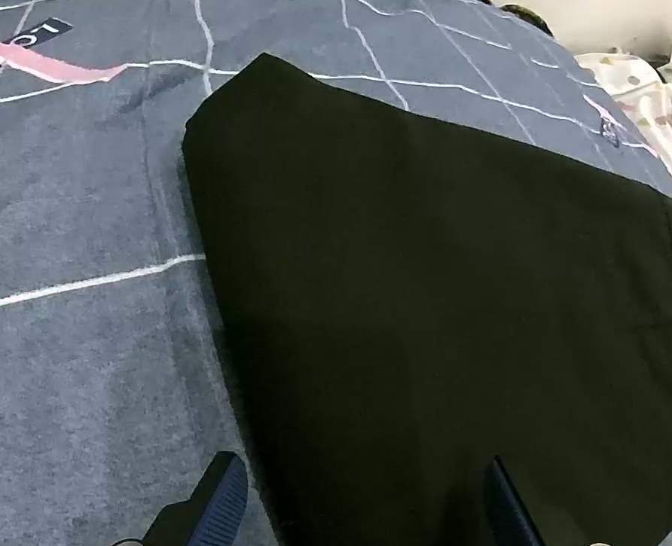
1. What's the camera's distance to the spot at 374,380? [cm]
13.7 centimeters.
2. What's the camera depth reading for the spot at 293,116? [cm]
19.1 centimeters.
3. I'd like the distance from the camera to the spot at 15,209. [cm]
15.2 centimeters.
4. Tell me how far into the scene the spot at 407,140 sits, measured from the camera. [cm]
19.7 centimeters.
